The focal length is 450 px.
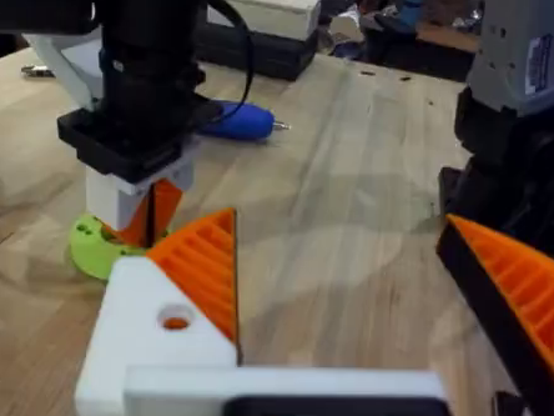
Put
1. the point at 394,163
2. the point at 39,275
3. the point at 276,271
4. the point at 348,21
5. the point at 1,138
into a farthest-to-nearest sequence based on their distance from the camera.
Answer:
the point at 348,21, the point at 394,163, the point at 1,138, the point at 276,271, the point at 39,275

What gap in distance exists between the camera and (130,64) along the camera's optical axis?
0.255 m

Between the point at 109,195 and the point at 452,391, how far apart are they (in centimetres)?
27.8

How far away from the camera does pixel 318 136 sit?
0.638 m

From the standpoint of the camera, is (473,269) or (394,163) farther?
(394,163)

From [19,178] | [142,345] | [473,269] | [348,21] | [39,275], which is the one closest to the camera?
[142,345]

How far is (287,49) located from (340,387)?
28.94 inches

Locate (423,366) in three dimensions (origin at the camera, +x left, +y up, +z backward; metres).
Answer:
(-0.108, -0.118, -0.352)

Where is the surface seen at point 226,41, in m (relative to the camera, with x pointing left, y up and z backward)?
(0.089, 0.290, -0.790)

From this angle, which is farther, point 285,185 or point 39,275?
point 285,185

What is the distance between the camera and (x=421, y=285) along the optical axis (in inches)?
16.70

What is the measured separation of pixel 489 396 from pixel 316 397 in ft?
0.966

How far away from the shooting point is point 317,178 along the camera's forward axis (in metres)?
0.550

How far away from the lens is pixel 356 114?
2.374 ft

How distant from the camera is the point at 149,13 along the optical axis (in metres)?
0.238

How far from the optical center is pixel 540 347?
0.151 m

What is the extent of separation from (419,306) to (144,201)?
24.7 centimetres

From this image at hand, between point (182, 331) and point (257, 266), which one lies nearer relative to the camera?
point (182, 331)

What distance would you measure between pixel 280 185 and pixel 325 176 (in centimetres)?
6.5

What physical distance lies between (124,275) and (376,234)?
36.7 centimetres

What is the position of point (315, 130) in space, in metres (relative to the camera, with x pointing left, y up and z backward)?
(-0.053, 0.110, -0.655)

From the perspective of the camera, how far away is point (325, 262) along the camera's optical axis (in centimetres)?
42.7

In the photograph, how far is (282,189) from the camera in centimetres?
51.7
